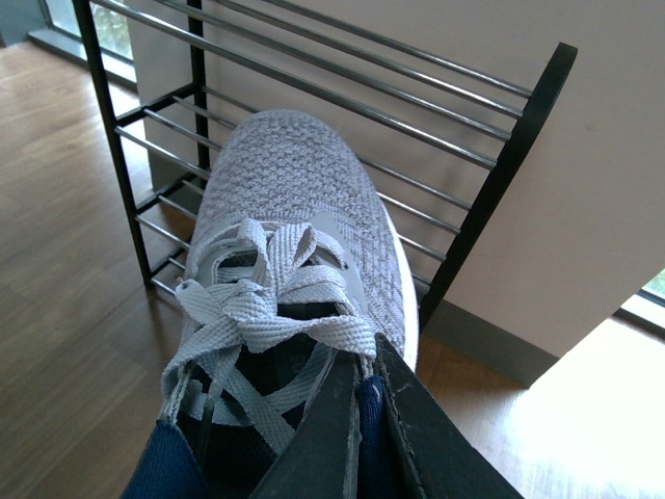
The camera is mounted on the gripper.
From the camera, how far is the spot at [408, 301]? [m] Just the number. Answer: 0.146
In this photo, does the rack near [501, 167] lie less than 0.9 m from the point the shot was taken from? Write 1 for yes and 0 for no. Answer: 1
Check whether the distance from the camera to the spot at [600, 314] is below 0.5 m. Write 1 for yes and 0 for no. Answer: 0
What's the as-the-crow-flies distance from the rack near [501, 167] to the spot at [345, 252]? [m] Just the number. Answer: 0.267
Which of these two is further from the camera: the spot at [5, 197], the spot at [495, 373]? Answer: spot at [5, 197]
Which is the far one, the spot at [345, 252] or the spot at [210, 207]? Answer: spot at [210, 207]
